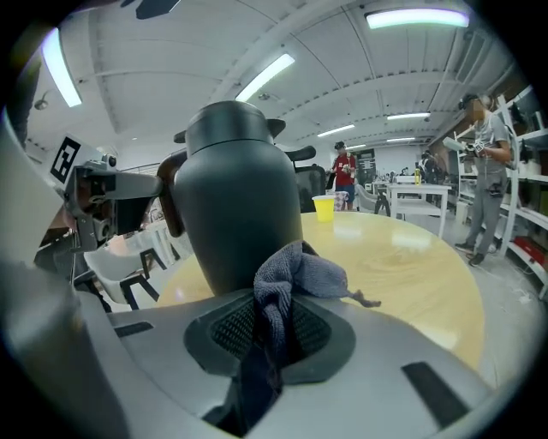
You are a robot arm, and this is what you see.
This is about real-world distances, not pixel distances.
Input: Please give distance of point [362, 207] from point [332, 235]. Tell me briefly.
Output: The distance is about 1.42 metres.
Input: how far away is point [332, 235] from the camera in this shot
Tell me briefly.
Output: Somewhere near 0.30 metres.
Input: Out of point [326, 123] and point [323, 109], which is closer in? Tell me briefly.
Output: point [323, 109]
